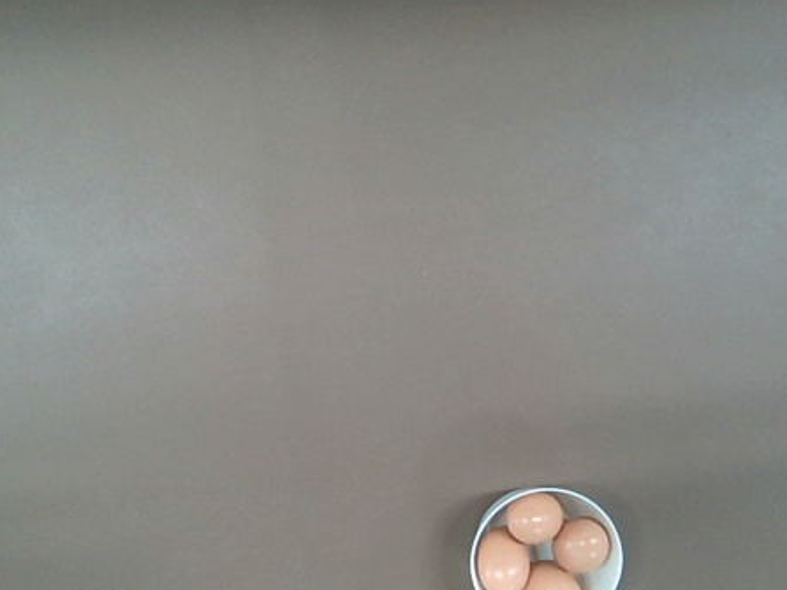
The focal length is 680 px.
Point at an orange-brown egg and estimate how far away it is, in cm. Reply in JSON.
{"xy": [504, 564], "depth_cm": 52.2}
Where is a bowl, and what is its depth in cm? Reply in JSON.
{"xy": [597, 583], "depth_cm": 53.5}
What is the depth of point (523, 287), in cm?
54.9
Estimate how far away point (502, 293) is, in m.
0.550
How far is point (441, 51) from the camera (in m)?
0.531
